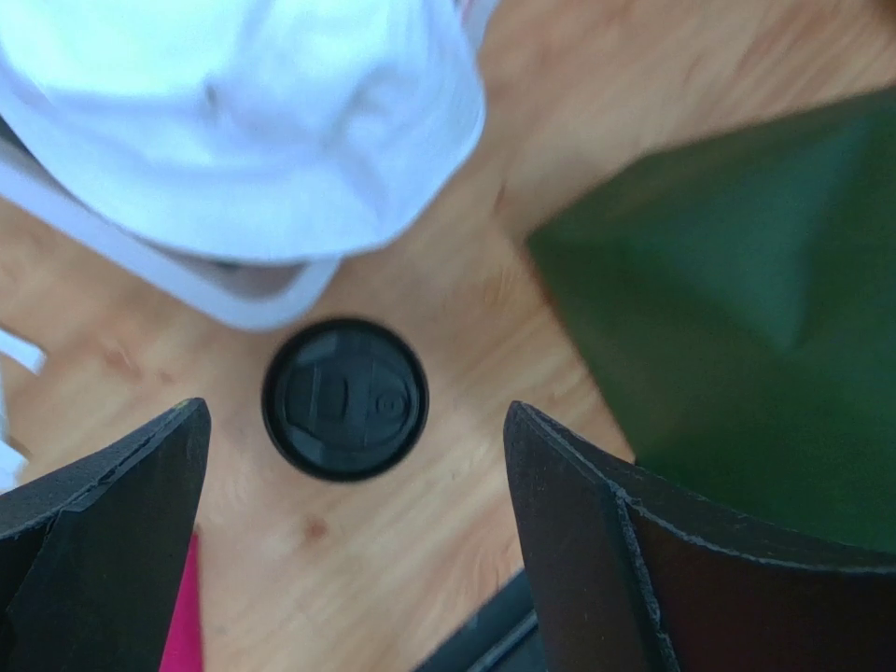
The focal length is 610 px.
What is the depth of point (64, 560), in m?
0.076
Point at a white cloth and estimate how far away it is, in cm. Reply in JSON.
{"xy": [258, 127], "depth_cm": 24.4}
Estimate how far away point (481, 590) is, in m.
0.415
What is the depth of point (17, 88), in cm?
23.2
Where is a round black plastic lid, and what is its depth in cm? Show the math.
Location: (344, 384)
Endpoints: (262, 399), (427, 399)
Span in the image = 427 - 262 = 165 px
Real span ≈ 8.5 cm
Distance = focal length * real span / span in the image = 610 * 8.5 / 165 = 31.4 cm
